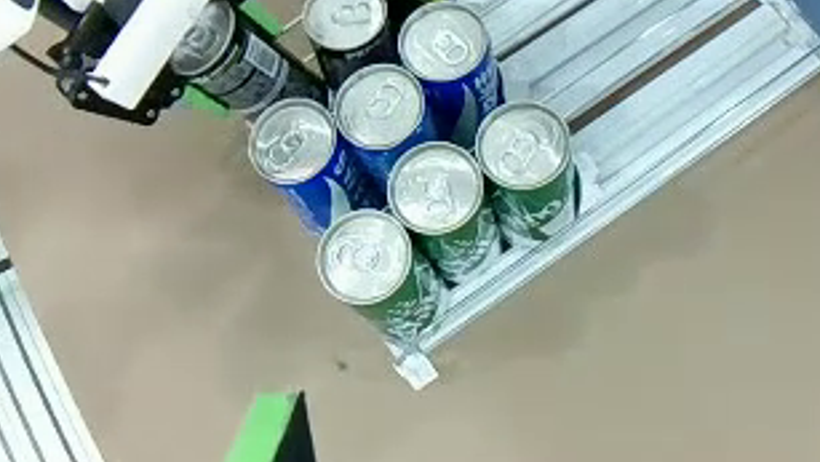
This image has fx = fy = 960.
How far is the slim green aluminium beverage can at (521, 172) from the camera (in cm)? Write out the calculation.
Actual span ≈ 4.6 cm
Endpoints: (492, 183), (573, 155)
Apparent span = √((573 − 492)² + (183 − 155)²) = 86 px
Distance from the camera = focal length × actual span / apparent span = 960 × 4.6 / 86 = 51.3 cm
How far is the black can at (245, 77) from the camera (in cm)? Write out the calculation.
Actual span ≈ 4.9 cm
Endpoints: (227, 106), (273, 37)
Apparent span = √((273 − 227)² + (106 − 37)²) = 83 px
Distance from the camera = focal length × actual span / apparent span = 960 × 4.9 / 83 = 56.7 cm
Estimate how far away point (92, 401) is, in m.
0.62
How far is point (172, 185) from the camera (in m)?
0.67
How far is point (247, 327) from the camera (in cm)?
63.4
